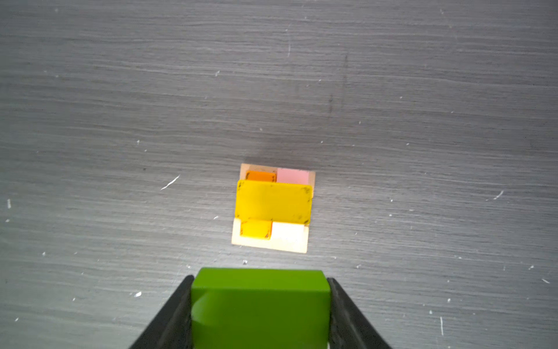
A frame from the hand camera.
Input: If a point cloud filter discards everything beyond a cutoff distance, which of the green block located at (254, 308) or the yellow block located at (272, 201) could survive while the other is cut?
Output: The green block
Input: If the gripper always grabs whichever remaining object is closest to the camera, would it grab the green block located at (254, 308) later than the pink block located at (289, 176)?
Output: No
